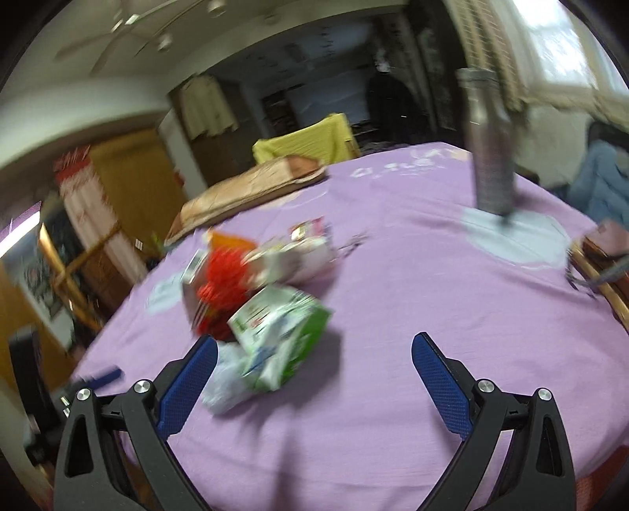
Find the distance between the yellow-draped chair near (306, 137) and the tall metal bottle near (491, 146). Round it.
49 inches
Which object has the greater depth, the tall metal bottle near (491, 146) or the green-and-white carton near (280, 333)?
The tall metal bottle
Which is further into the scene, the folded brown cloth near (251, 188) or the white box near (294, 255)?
The folded brown cloth
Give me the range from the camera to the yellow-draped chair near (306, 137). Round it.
50 inches
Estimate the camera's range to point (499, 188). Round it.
10 inches
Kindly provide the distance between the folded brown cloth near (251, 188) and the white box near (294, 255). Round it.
23 inches
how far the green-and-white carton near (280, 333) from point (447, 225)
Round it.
10 inches
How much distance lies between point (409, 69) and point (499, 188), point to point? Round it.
97 inches
